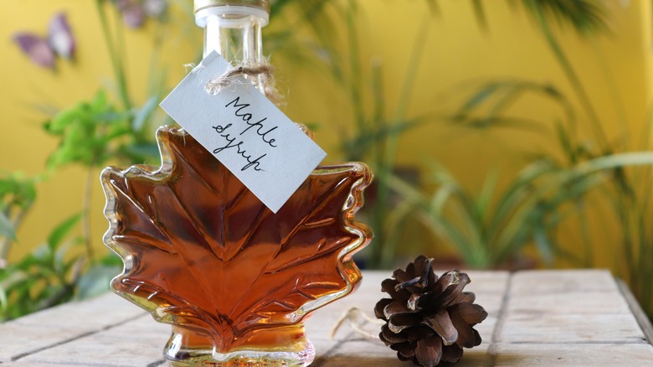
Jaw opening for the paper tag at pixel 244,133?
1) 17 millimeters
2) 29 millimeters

2)

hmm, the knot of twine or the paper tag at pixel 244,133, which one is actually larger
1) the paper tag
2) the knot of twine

1)

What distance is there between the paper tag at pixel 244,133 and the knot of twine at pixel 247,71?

24 millimeters.

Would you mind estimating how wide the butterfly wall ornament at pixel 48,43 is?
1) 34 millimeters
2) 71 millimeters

2)

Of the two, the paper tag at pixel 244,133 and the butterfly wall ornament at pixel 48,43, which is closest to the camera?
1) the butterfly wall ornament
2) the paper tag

2)

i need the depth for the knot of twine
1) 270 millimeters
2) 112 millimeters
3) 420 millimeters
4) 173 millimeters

3)

